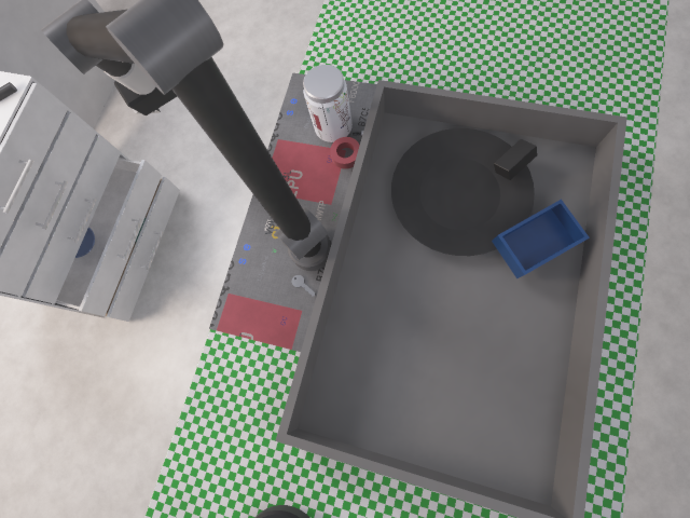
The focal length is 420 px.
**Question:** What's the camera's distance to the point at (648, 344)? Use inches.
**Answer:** 52.5 inches.

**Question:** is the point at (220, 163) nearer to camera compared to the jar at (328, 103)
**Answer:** No.

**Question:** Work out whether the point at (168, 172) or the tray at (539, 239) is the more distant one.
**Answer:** The point at (168, 172).

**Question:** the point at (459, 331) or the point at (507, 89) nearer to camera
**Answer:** The point at (459, 331).

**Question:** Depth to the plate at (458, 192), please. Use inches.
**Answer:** 28.3 inches.

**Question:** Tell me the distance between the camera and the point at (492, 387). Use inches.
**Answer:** 24.8 inches.

